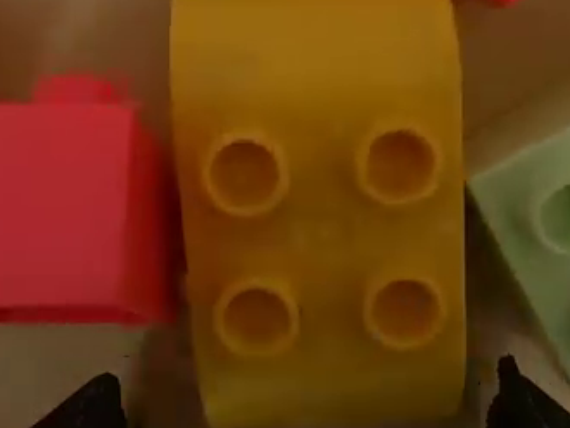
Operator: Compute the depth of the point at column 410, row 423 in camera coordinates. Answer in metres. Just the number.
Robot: 0.105
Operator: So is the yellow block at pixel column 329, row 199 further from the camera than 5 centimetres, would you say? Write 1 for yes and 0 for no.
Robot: 1
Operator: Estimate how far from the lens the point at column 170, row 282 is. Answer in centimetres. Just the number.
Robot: 8.5
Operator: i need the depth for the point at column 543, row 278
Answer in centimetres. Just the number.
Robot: 7.7
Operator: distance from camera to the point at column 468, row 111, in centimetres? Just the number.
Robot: 9.4
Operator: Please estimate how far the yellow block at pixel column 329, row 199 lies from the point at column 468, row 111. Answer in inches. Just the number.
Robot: 1.2
